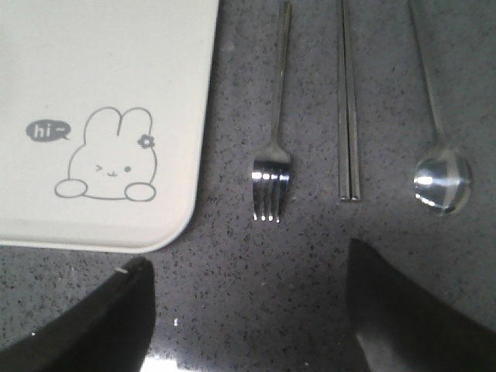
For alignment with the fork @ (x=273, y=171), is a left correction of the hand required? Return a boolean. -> false
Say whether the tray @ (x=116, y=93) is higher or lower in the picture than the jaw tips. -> higher
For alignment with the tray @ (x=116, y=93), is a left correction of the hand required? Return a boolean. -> true
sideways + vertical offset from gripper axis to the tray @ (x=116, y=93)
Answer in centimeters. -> 9.9 centimeters left, 2.9 centimeters up
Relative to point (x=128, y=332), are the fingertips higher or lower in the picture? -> higher
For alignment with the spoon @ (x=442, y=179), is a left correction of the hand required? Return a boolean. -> false
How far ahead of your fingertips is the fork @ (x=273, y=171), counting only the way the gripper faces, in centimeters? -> 14.3 centimeters
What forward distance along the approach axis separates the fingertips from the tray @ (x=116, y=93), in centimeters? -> 18.7 centimeters
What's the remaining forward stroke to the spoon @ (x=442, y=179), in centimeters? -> 13.7 centimeters
